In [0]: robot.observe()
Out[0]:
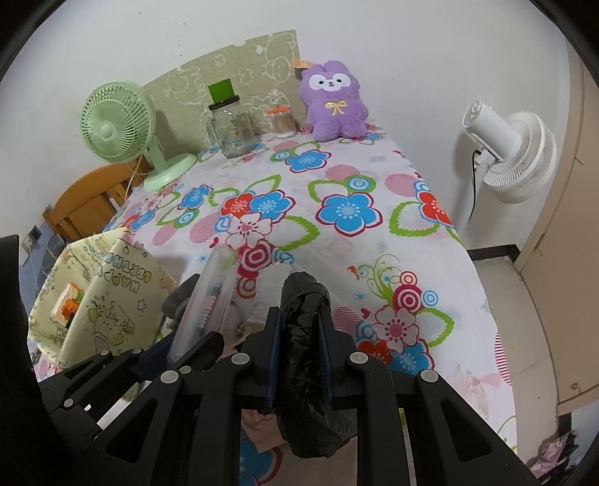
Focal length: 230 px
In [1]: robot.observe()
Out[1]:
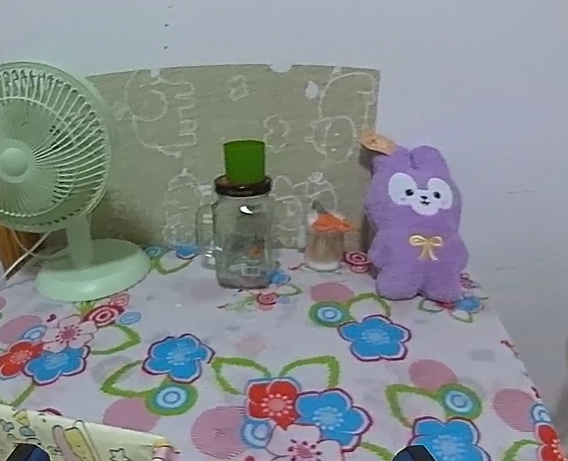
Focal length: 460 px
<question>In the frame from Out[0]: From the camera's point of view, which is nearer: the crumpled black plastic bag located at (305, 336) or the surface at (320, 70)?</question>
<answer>the crumpled black plastic bag located at (305, 336)</answer>
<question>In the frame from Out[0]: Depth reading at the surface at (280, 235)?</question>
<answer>27.2 cm</answer>
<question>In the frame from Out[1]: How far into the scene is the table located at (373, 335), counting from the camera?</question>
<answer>51.1 cm</answer>
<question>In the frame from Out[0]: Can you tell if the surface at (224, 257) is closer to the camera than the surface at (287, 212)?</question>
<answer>yes</answer>
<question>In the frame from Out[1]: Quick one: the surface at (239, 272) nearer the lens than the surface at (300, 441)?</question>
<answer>no</answer>
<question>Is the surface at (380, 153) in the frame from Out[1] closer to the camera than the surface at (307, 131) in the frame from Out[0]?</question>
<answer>no</answer>
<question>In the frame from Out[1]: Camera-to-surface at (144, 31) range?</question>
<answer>61.6 cm</answer>
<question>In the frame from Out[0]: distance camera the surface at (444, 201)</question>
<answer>70.0 cm</answer>
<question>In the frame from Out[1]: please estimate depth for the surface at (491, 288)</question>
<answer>74.4 cm</answer>
